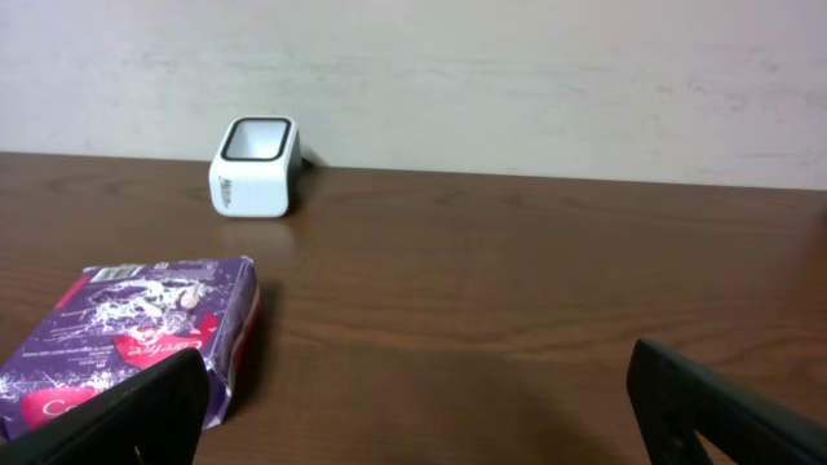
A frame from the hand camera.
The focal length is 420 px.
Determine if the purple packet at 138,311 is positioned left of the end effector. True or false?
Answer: true
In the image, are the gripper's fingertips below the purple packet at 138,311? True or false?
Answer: true
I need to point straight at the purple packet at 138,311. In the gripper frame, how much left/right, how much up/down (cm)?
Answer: 17.3 cm to the left, 8.6 cm down
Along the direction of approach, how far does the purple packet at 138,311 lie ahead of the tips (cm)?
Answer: 14.6 cm
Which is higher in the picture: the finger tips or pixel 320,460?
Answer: the finger tips
